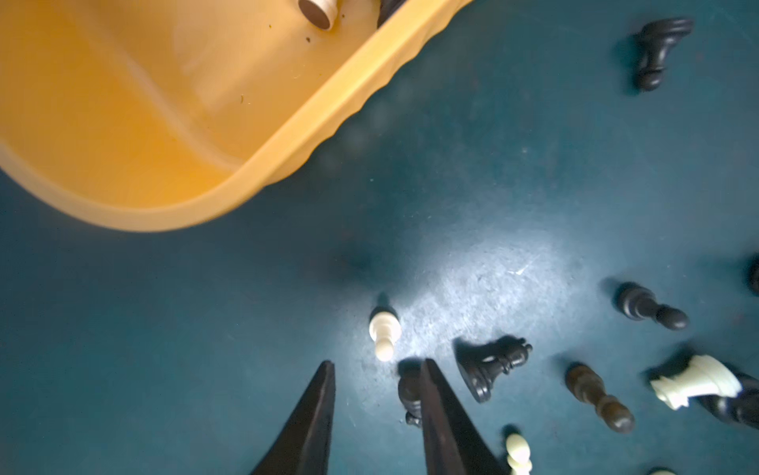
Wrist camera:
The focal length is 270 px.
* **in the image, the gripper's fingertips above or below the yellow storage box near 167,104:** below
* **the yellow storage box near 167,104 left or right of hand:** left
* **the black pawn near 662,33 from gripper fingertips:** 172 millimetres
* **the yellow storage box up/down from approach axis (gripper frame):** up 82 millimetres
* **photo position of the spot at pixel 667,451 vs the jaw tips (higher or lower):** lower
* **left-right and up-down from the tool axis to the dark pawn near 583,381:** right 103 millimetres and down 33 millimetres
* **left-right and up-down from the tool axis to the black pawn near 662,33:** right 117 millimetres and up 107 millimetres
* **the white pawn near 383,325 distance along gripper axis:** 36 millimetres
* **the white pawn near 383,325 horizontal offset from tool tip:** right 4 millimetres
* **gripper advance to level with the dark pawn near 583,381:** 23 millimetres
